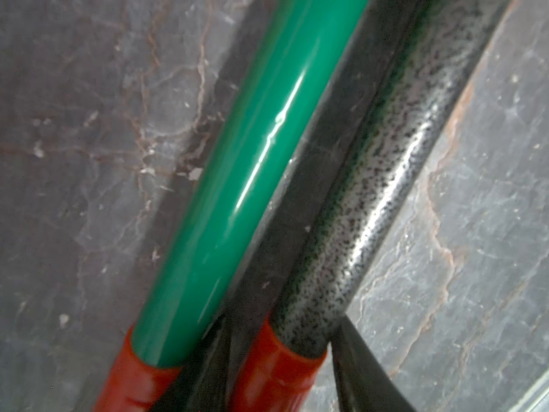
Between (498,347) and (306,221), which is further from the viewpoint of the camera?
(498,347)

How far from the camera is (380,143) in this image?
66mm

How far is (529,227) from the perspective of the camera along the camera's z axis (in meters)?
0.108

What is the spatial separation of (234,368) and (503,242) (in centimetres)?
13.5

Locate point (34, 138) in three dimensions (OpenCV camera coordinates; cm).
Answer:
(-7.6, -2.0, 7.3)

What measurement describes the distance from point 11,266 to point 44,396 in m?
0.051

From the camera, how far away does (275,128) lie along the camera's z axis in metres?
0.060

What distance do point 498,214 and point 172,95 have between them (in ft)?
0.473

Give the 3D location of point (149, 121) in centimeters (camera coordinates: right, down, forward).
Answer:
(-4.1, -2.6, 7.6)

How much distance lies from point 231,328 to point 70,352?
6.1 centimetres

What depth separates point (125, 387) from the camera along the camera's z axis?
0.227 ft

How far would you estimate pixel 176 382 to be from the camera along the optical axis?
6.2 cm

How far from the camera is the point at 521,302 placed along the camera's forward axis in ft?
0.384

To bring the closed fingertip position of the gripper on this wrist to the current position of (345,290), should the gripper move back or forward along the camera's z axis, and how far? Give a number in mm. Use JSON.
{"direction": "back", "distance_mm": 25}

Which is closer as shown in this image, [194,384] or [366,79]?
[194,384]

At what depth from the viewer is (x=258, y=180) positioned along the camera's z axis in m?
0.063

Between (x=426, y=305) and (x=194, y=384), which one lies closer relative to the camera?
(x=194, y=384)

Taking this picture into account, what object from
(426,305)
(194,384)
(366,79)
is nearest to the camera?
(194,384)

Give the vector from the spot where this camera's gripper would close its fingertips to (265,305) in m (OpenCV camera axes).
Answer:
(-0.005, -0.010, 0.000)

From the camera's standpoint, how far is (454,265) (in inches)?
4.18

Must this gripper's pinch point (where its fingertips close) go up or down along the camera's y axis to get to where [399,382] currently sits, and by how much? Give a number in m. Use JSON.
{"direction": "down", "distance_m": 0.035}

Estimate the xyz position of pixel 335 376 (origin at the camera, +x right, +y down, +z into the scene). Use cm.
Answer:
(2.0, 5.1, 7.4)

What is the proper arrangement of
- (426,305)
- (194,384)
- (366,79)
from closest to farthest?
1. (194,384)
2. (366,79)
3. (426,305)

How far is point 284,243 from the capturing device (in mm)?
92

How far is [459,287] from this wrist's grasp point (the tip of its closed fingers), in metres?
0.089

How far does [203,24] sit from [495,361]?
0.201m
